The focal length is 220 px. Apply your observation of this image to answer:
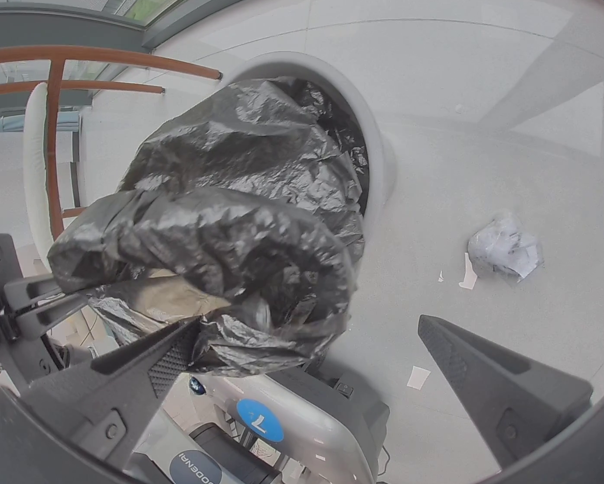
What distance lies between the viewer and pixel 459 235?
32.6cm

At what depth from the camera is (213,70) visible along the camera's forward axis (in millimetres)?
453

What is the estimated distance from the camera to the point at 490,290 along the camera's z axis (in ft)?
1.045

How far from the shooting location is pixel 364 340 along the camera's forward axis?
0.487 m

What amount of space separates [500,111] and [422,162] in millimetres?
152

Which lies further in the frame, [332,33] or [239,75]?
[332,33]

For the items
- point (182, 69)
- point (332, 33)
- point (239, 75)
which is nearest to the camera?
point (239, 75)

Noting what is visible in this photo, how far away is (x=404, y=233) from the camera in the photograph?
375mm

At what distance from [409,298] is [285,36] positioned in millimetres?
603

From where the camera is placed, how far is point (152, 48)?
61.4 centimetres

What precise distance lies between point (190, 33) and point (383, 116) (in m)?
0.704

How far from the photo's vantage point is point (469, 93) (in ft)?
0.811

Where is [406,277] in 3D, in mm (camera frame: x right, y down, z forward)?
(192, 69, 396)

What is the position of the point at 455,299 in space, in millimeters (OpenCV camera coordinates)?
(277, 112, 357)

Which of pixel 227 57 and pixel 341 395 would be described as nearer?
pixel 341 395

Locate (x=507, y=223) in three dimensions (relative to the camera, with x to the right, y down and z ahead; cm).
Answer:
(30.3, -1.7, 25.6)

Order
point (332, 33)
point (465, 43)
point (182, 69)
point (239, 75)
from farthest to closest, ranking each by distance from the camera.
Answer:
point (182, 69) > point (332, 33) > point (465, 43) > point (239, 75)

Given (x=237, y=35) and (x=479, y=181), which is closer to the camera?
(x=479, y=181)

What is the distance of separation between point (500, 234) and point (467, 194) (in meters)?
0.082

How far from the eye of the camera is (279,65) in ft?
0.535

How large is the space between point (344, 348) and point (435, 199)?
397mm

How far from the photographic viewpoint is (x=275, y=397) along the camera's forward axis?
0.336 metres

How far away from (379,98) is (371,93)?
0.016 m
